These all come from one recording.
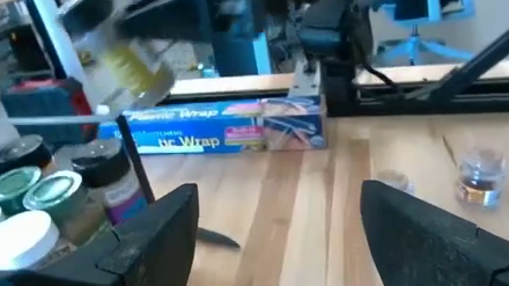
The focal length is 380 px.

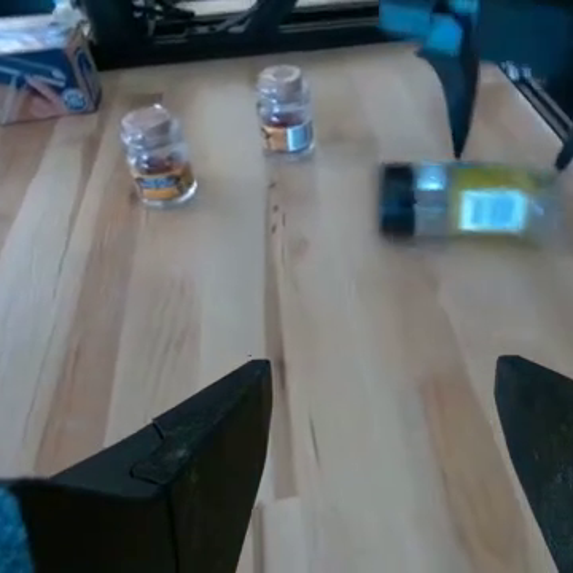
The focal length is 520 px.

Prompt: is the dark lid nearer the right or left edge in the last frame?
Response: right

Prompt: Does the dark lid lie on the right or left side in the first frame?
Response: left

